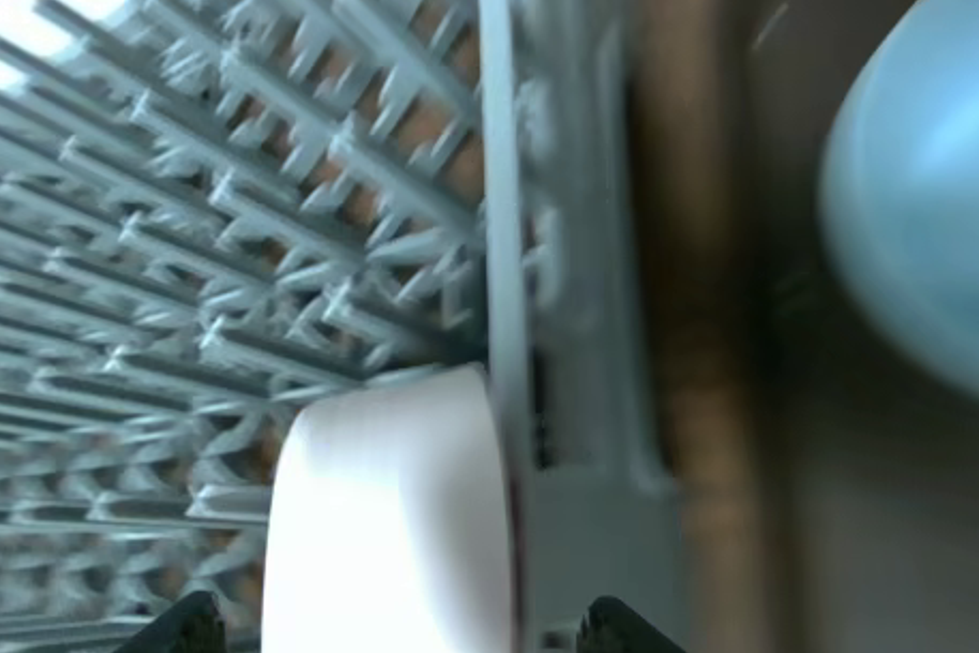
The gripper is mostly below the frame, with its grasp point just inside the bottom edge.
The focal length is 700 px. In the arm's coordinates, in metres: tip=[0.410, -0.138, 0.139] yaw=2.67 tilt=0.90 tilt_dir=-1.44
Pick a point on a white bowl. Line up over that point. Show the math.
White bowl: pixel (388, 542)
Going straight down, the gripper lands at: (504, 617)
Gap right in the picture ~ -0.021 m
Gap up in the picture ~ 0.013 m
Picture right, in the arm's axes = (cos(yaw), sin(yaw)) = (cos(2.67), sin(2.67)) = (-0.891, 0.454)
Picture up, in the arm's axes = (-sin(yaw), cos(yaw)) = (-0.454, -0.891)
Move = gap right * picture right + gap up * picture up = -0.021 * (-0.891, 0.454) + 0.013 * (-0.454, -0.891) = (0.013, -0.021) m
New position = tip + move = (0.410, -0.138) + (0.013, -0.021) = (0.423, -0.159) m
Length of the move = sqrt(0.013**2 + (-0.021)**2) = 0.025 m
Already lined up (within 0.02 m)? 0.025 >= 0.02, so no
